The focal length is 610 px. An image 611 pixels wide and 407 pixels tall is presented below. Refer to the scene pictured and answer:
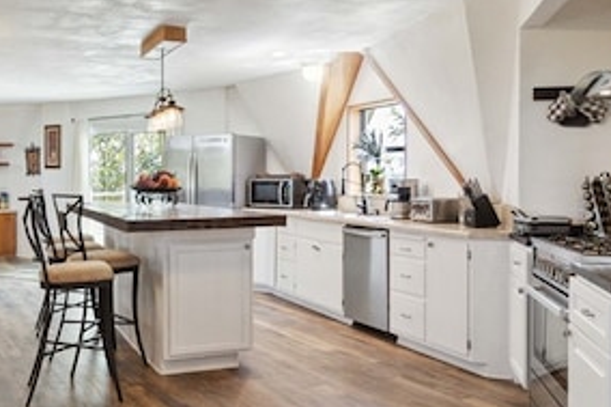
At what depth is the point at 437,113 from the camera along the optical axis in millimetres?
4896

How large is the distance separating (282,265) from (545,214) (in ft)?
9.15

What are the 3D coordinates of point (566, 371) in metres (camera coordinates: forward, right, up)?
(2.76, 1.03, -0.69)

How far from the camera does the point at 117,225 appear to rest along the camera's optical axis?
141 inches

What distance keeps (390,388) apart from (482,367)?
2.31 feet

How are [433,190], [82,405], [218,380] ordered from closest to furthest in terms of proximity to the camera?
[82,405] < [218,380] < [433,190]

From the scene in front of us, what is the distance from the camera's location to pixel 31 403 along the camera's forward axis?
10.2ft

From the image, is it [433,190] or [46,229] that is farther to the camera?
[433,190]

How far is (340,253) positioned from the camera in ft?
17.4

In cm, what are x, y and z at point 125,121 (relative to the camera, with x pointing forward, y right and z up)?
(829, -258, 117)

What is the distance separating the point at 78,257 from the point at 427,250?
2.40 meters

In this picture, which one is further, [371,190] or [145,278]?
[371,190]

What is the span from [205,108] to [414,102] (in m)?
3.36

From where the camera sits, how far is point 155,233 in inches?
148

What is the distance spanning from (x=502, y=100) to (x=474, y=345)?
160cm

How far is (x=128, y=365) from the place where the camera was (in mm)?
3910

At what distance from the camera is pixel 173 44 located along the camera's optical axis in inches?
178

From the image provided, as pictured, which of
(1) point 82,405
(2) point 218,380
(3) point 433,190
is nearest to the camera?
(1) point 82,405

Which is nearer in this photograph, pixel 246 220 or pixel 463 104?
pixel 246 220

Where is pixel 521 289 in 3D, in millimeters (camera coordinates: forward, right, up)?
(3812, 1194, -494)

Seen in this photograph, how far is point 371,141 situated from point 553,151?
7.34ft

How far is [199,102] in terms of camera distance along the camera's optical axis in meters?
7.72

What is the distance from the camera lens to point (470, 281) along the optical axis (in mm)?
4168
